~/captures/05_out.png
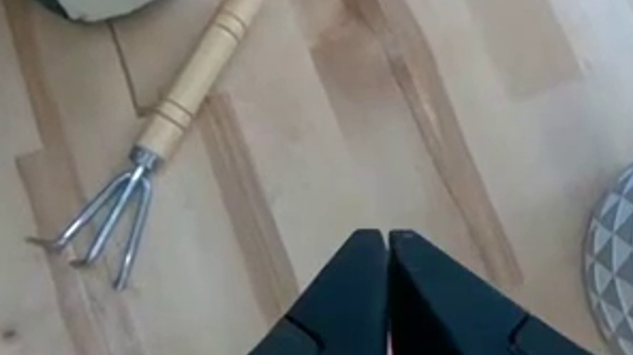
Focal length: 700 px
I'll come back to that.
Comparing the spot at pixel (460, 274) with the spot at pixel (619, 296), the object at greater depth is the spot at pixel (619, 296).
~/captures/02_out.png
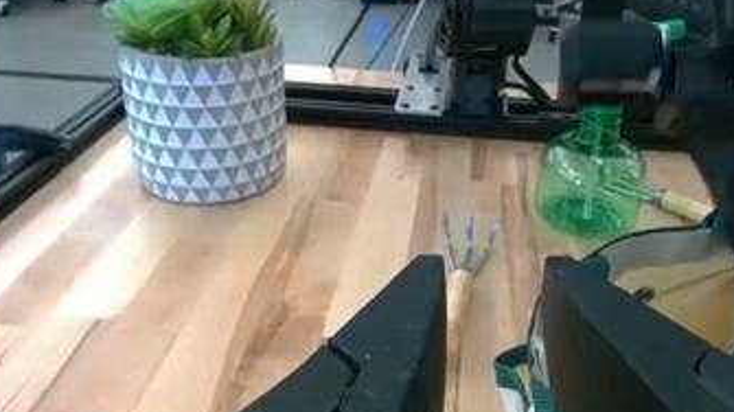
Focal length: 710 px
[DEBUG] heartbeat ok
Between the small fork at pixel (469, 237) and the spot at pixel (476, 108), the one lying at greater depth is the spot at pixel (476, 108).
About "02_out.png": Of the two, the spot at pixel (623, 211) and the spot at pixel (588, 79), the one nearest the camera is the spot at pixel (588, 79).
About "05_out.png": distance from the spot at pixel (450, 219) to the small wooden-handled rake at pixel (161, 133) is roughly 13.9 centimetres
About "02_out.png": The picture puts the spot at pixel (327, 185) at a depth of 62.8 centimetres.
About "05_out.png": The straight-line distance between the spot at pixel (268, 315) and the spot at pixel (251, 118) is 9.1 centimetres.
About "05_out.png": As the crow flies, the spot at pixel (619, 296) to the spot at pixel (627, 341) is 2.2 centimetres.
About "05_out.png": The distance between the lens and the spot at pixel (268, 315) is 31.0 centimetres.
